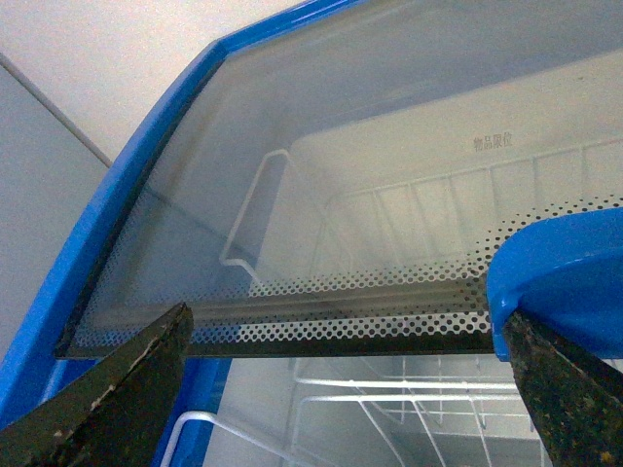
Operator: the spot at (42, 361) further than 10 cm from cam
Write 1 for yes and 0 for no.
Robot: 1
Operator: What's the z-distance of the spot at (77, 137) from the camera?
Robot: ~54.0 cm
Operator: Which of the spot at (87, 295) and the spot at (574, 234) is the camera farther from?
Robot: the spot at (87, 295)
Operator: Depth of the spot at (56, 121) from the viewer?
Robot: ~51.3 cm
